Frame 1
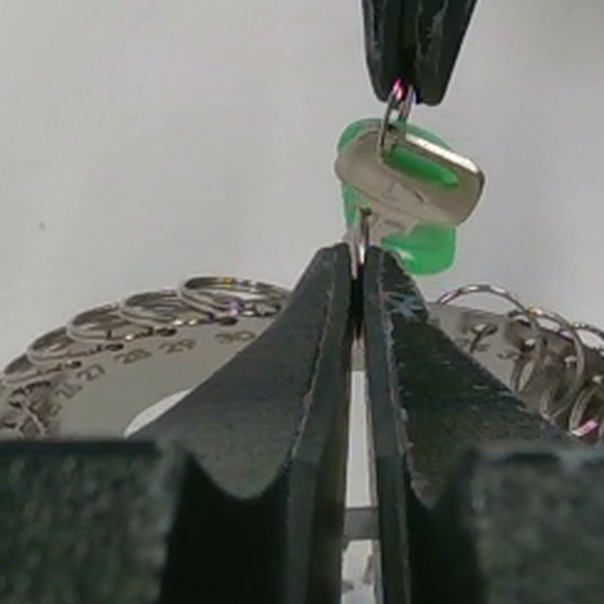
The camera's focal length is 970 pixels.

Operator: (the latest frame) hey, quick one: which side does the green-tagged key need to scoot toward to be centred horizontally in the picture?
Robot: left
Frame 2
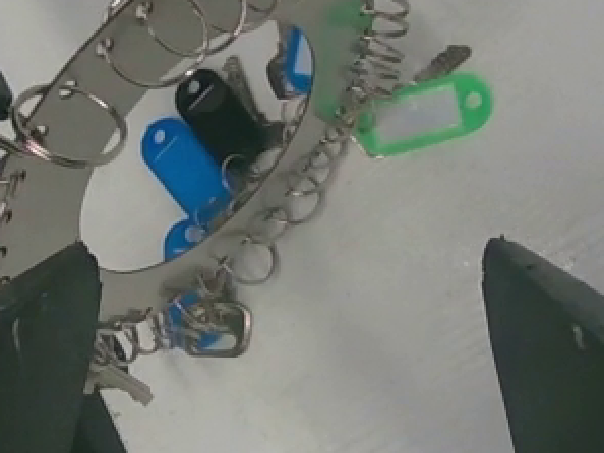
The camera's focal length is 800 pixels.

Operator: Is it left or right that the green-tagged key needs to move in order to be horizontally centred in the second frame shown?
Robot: left
